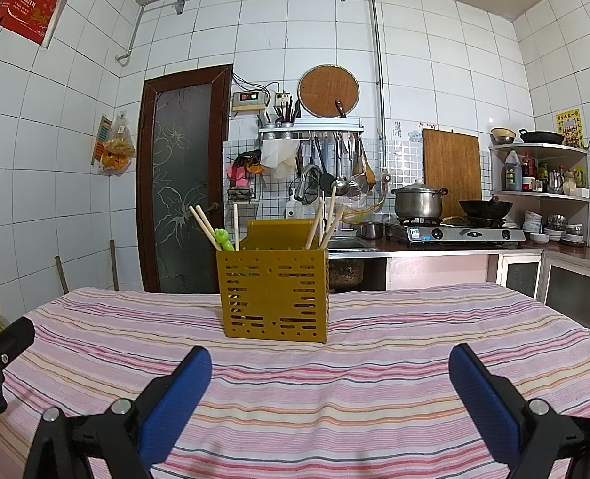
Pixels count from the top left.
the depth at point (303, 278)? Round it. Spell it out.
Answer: Thirty-eight centimetres
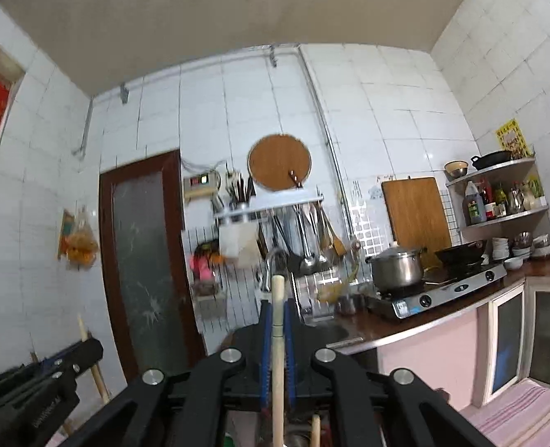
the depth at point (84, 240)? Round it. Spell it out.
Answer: One hundred thirty-one centimetres
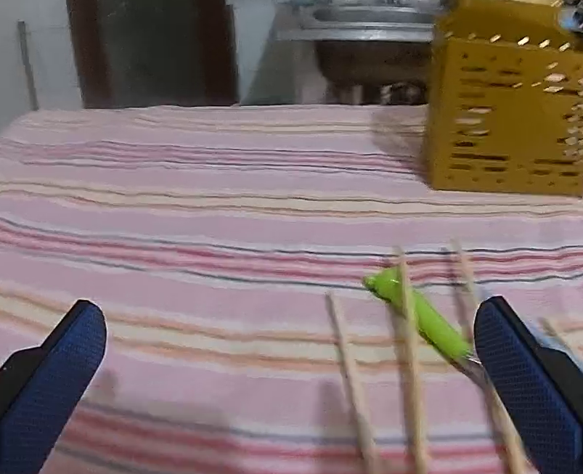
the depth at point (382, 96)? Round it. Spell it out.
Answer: One hundred twenty-two centimetres
